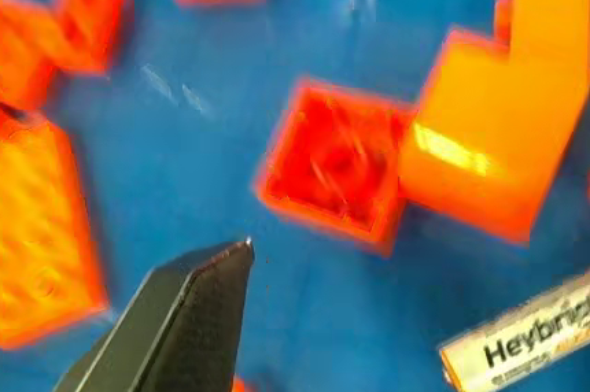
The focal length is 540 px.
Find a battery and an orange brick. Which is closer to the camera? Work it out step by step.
Battery: at (565, 318), depth ≈ 11.7 cm
Orange brick: at (39, 277), depth ≈ 15.1 cm
Comparison: 11.7 < 15.1
Closer to the camera: battery
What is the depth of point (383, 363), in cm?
13.1
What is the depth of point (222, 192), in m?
0.156
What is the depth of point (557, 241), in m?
0.128
